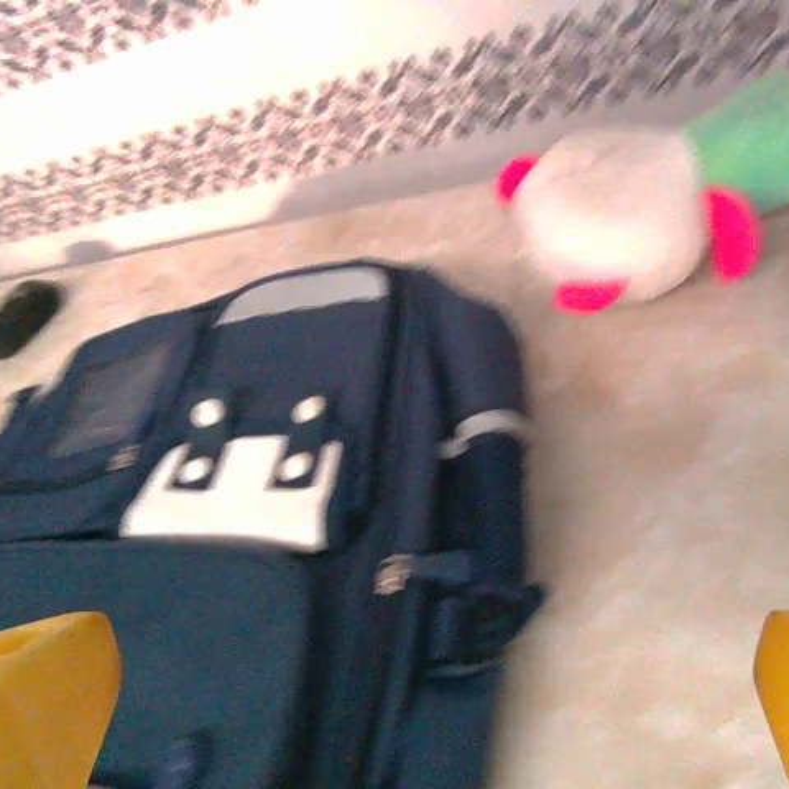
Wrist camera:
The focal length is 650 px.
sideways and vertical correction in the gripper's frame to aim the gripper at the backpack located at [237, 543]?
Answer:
9.1 centimetres to the left, then 11.7 centimetres down
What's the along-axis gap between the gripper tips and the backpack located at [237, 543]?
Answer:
17.3 centimetres
